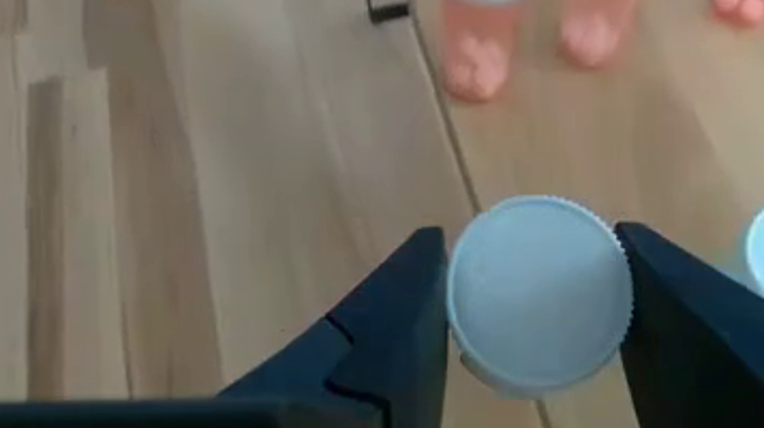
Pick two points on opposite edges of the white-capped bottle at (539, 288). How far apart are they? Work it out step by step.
Actual span ≈ 2.7 cm
Opposite edges: (539, 195), (539, 396)
Span in pixels = 396 - 195 = 201 px
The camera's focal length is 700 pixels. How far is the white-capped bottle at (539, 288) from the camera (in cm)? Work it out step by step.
Depth = focal length · actual span / span in pixels = 700 · 2.7 / 201 = 9.4 cm
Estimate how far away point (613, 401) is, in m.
0.189
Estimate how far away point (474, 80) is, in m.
0.224
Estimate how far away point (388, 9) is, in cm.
42.9
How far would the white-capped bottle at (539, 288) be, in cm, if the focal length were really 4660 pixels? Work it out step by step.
Depth = focal length · actual span / span in pixels = 4660 · 2.7 / 201 = 62.6 cm
